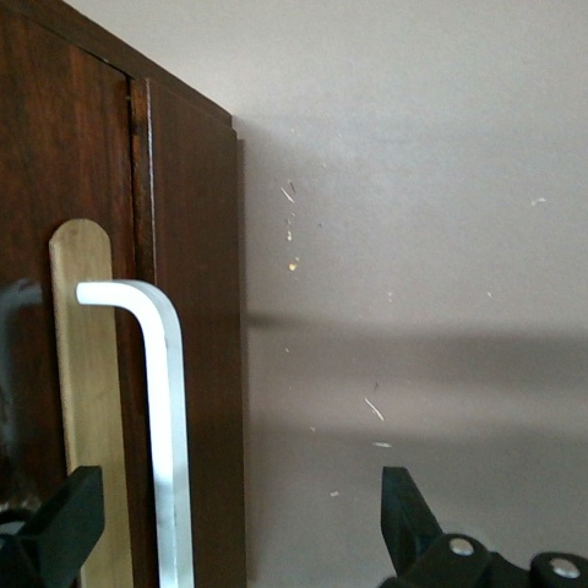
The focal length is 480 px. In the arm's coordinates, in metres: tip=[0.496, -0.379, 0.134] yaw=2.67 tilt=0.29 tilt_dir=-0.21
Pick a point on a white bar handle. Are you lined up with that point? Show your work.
White bar handle: pixel (161, 417)
Where the gripper would land: (319, 362)
Offset right in the picture ~ -0.023 m
Offset up in the picture ~ 0.025 m, after correcting for the viewing angle (in raw pixels, the point is below the landing spot)
Picture right, in the arm's axes = (cos(yaw), sin(yaw)) = (cos(2.67), sin(2.67)) = (-0.891, 0.454)
Picture up, in the arm's axes = (-sin(yaw), cos(yaw)) = (-0.454, -0.891)
Move = offset right * picture right + offset up * picture up = -0.023 * (-0.891, 0.454) + 0.025 * (-0.454, -0.891) = (0.009, -0.033) m
New position = tip + move = (0.496, -0.379) + (0.009, -0.033) = (0.505, -0.412) m
Length of the move = sqrt(0.009**2 + (-0.033)**2) = 0.034 m
Lined up (within 0.02 m)? 0.034 >= 0.02, so no
